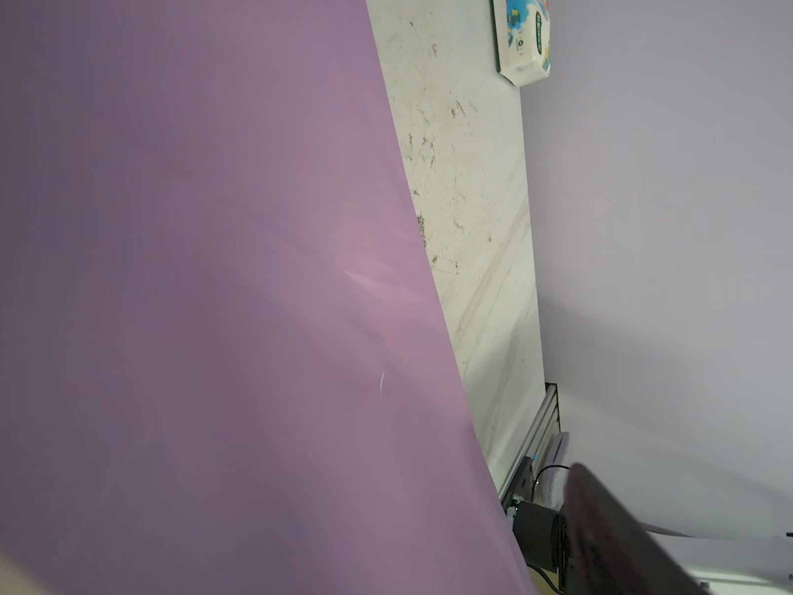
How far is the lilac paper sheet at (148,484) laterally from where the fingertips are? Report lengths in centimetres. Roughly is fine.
My estimate is 11 cm left.
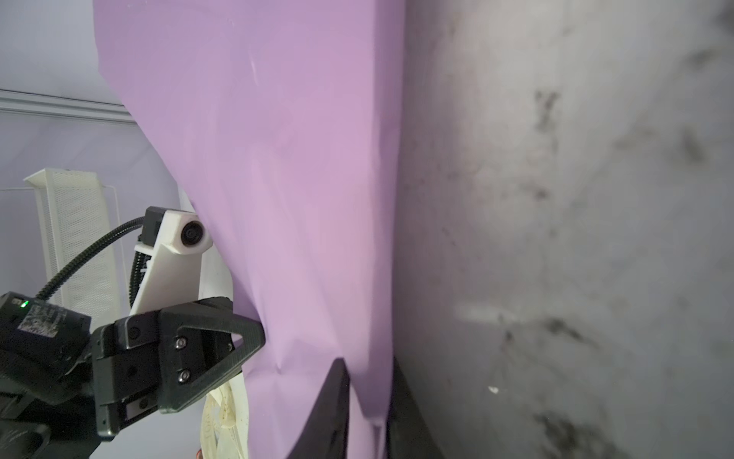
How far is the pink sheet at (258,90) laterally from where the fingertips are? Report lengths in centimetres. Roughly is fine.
My estimate is 4 cm left.
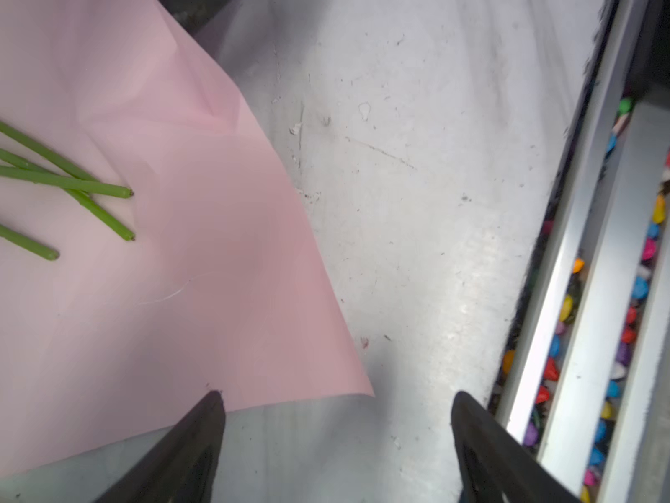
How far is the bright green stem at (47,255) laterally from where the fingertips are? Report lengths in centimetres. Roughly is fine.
My estimate is 16 cm left.
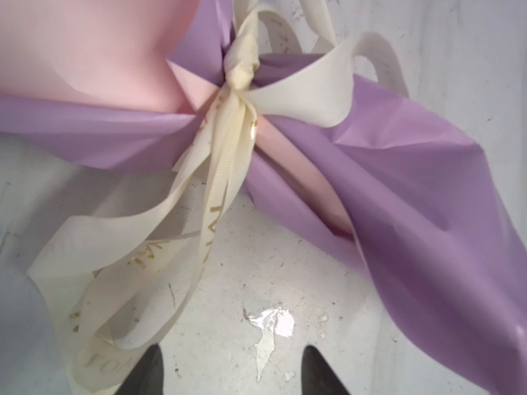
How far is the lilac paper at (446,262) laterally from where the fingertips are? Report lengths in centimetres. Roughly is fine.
My estimate is 7 cm right.
